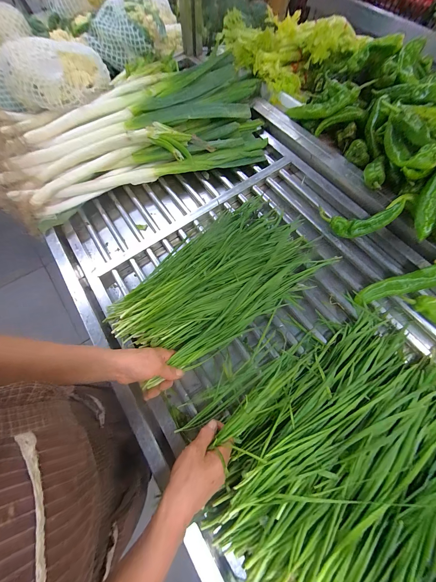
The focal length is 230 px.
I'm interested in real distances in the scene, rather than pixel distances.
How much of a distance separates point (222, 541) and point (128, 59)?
4.353 ft

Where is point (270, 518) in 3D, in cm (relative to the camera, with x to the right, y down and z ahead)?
(7.2, 31.3, 31.5)

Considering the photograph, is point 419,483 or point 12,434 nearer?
point 12,434

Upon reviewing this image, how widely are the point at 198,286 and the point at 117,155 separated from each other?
1.496ft

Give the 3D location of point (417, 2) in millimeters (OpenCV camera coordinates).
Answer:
(1370, -1980, 1575)

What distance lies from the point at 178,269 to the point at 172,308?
0.090 metres

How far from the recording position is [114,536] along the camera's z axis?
1.251 ft

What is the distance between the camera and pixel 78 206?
0.618 m

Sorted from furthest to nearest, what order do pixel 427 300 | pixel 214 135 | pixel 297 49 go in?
pixel 297 49, pixel 214 135, pixel 427 300

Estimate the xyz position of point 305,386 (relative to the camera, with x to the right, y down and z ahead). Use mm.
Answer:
(153, 168, 403)

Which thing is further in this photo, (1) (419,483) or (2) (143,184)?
(2) (143,184)

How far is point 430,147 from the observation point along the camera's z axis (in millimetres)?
456

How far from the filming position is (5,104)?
78.6 cm

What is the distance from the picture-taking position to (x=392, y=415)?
355mm

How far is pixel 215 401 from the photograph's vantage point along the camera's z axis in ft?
1.378

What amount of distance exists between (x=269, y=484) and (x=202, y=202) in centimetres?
59.6

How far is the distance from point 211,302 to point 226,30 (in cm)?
96.2

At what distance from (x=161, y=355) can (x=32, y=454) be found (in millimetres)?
211

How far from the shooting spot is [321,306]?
0.487 meters

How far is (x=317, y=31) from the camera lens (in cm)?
65.9

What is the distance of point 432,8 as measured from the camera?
1.550 meters

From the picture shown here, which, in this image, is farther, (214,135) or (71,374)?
(214,135)

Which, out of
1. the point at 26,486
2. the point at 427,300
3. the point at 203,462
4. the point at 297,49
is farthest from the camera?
the point at 297,49
